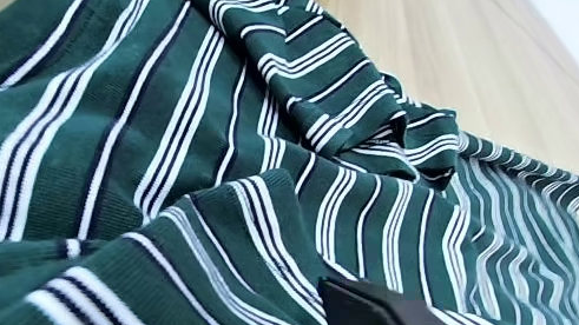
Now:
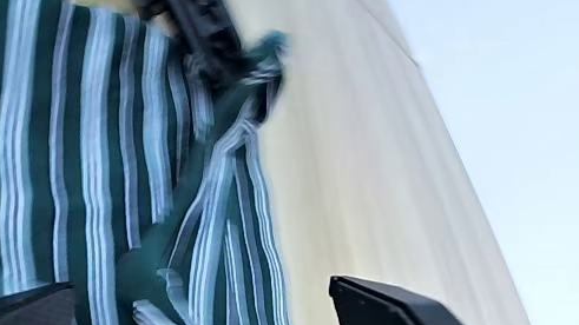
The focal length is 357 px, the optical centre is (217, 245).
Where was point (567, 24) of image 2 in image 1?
out of view
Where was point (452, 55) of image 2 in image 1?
out of view
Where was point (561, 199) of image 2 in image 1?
out of view
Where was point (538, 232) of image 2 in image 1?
out of view
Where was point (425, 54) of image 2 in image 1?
out of view
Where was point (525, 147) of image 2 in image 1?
out of view
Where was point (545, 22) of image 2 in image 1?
out of view
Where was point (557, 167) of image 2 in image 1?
out of view
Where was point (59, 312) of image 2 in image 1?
on the gripper
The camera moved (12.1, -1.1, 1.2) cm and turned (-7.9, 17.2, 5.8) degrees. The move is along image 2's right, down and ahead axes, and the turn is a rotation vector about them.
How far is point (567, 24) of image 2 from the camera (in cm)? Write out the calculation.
Match in image 1: out of view, so can't triangulate
Depth by eye ~ 51.0 cm
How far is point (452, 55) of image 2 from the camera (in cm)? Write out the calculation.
Match in image 1: out of view, so can't triangulate
Depth by eye ~ 64.7 cm
